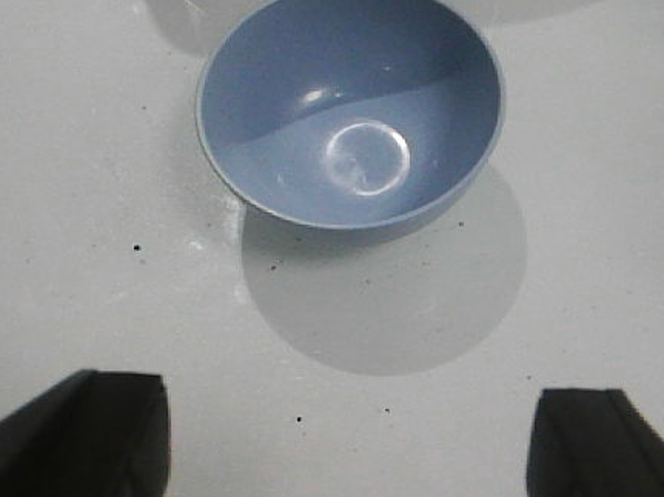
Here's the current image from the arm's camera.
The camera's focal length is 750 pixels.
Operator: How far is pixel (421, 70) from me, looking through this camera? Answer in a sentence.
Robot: Relative to the camera, pixel (421, 70) sits at a depth of 37.3 cm.
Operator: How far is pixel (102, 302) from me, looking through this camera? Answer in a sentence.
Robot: Relative to the camera, pixel (102, 302) sits at a depth of 35.5 cm.
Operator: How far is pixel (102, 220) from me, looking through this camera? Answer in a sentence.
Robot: Relative to the camera, pixel (102, 220) sits at a depth of 37.6 cm.
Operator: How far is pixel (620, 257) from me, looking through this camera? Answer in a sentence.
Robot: Relative to the camera, pixel (620, 257) sits at a depth of 34.4 cm.
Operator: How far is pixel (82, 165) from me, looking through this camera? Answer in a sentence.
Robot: Relative to the camera, pixel (82, 165) sits at a depth of 39.2 cm.
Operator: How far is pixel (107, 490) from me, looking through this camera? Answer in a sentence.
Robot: Relative to the camera, pixel (107, 490) sits at a depth of 8.7 cm.
